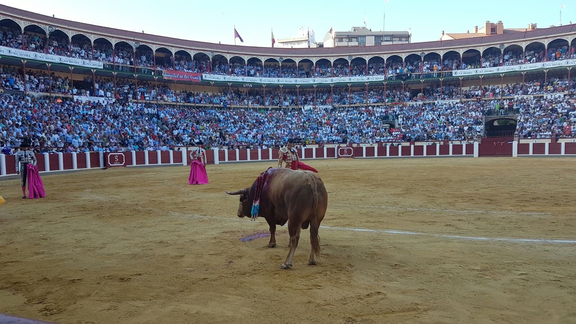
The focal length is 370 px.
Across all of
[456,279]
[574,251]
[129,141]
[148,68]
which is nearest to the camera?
[456,279]

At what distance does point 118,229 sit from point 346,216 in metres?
3.63

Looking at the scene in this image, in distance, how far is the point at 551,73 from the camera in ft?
104

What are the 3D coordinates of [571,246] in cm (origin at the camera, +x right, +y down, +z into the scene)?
(321, 96, 422)

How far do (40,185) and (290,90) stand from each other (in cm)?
2955

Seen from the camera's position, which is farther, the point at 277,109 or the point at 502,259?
the point at 277,109

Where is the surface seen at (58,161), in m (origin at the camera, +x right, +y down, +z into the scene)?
(-11.16, -0.04, 18.08)

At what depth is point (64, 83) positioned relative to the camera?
2595 centimetres

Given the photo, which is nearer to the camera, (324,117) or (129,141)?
(129,141)

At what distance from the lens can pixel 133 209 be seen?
7.34m

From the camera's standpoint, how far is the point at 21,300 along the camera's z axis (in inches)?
115

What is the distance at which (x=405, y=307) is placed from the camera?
273 centimetres

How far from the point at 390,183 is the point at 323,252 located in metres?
7.27

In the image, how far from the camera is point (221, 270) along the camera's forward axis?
3.62 meters

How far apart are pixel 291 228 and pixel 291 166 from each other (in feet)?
12.7

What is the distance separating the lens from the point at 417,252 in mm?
4137

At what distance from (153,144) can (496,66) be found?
97.2ft

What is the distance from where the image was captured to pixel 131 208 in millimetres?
7426

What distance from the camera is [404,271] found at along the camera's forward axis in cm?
350

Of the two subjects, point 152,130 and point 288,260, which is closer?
point 288,260

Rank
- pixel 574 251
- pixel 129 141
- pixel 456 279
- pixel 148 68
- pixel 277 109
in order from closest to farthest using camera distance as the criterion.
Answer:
1. pixel 456 279
2. pixel 574 251
3. pixel 129 141
4. pixel 148 68
5. pixel 277 109

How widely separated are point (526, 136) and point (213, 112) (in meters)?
23.6

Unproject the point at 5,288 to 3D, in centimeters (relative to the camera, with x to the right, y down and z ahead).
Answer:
(-242, 108, 319)
